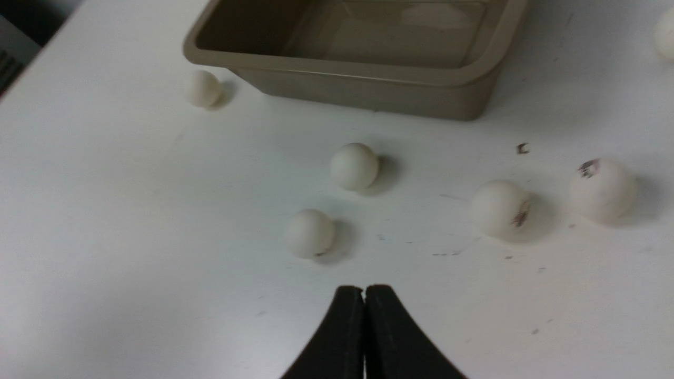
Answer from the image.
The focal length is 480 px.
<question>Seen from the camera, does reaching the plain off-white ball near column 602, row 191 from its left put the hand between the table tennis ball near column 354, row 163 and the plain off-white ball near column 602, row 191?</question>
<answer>yes</answer>
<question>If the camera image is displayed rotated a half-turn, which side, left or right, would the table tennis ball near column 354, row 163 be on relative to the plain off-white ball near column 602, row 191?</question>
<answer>right</answer>
